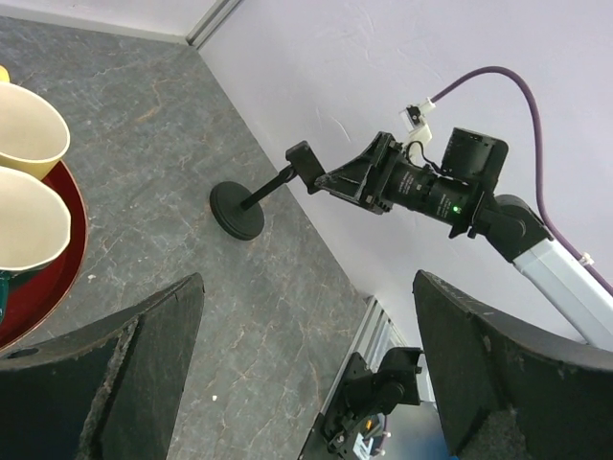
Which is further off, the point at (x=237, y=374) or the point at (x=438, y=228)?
point at (x=438, y=228)
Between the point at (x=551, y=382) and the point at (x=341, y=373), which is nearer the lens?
point at (x=551, y=382)
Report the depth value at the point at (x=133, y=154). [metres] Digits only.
0.538
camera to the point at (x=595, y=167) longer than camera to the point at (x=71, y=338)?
Yes
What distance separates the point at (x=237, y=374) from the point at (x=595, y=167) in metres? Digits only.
0.696
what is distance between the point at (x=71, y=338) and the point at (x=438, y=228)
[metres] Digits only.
0.782
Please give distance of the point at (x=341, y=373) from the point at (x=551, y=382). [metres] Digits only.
0.653
